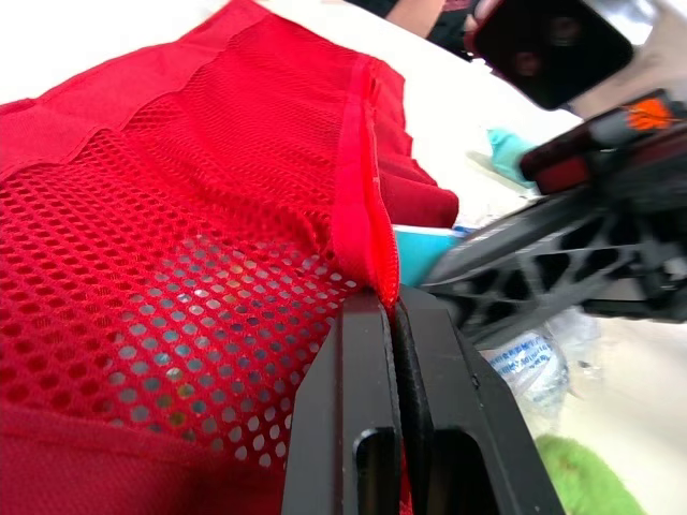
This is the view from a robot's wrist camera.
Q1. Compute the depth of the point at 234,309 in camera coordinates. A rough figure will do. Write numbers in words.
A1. Ten centimetres

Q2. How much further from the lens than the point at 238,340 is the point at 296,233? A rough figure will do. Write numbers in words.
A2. Three centimetres

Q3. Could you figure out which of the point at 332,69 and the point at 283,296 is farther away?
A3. The point at 332,69

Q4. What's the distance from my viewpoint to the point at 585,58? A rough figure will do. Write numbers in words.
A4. Twelve centimetres

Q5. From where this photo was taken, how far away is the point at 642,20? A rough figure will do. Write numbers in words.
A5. Eleven centimetres

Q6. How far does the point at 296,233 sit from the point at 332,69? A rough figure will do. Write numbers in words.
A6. Twenty-two centimetres

